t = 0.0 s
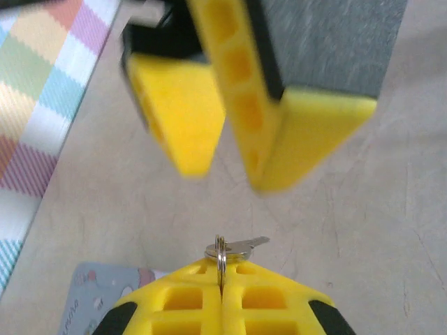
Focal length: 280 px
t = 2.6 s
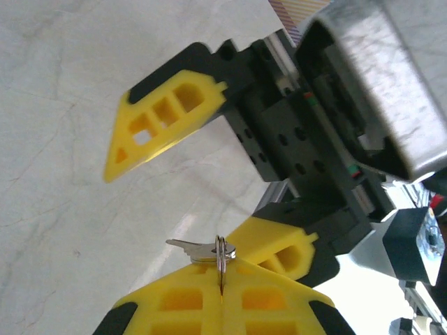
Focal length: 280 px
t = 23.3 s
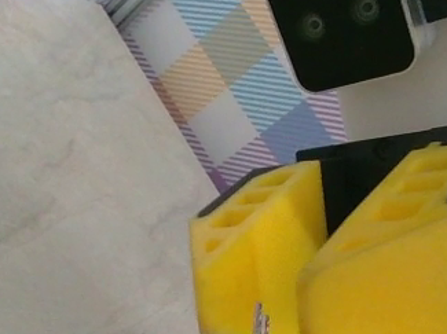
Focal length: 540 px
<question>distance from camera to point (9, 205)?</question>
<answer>45.1 centimetres.</answer>
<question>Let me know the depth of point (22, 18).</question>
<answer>64.9 centimetres.</answer>
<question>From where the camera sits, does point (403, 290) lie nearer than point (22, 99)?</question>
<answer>Yes.</answer>
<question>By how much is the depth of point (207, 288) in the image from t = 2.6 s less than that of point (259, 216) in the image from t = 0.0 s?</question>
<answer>28.6 centimetres.</answer>
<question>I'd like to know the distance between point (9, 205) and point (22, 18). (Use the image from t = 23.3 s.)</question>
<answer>28.7 centimetres.</answer>
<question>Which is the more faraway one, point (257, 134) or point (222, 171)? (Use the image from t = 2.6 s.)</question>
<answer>Point (222, 171).</answer>
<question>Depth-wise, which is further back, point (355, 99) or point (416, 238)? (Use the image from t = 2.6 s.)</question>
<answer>Point (416, 238).</answer>
